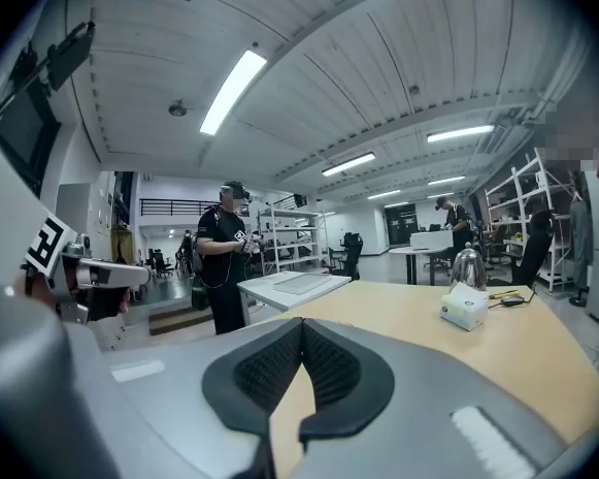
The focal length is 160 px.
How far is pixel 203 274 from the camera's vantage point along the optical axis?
1.162 meters

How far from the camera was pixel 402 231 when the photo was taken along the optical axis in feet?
15.949

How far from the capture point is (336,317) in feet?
1.831

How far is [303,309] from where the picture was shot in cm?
67.8

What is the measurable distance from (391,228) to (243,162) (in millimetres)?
5112

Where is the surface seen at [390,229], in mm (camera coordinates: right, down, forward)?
(3287, -363, 5147)

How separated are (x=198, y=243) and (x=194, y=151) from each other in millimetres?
2303

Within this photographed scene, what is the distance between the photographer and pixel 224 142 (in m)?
2.298

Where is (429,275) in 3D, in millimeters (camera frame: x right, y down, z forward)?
(2925, 801, 2837)

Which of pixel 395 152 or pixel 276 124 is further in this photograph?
pixel 395 152

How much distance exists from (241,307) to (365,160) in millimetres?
3044

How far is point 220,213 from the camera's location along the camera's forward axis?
1.202m

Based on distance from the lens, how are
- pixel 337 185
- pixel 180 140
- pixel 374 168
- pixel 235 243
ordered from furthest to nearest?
1. pixel 337 185
2. pixel 374 168
3. pixel 180 140
4. pixel 235 243

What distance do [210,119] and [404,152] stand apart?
3752 mm

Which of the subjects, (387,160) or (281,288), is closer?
(281,288)

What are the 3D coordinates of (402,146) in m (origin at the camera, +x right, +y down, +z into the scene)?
(2.163, -1.988, 2.633)

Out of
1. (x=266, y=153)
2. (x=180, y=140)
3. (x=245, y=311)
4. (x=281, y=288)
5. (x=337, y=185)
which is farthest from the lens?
(x=337, y=185)

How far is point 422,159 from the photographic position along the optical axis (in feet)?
9.903

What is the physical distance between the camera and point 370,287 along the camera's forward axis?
0.832 meters

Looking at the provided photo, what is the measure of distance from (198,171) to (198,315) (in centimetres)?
269.8

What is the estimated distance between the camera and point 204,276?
3.806ft

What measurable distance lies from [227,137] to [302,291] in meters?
2.666

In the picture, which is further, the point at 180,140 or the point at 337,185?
the point at 337,185
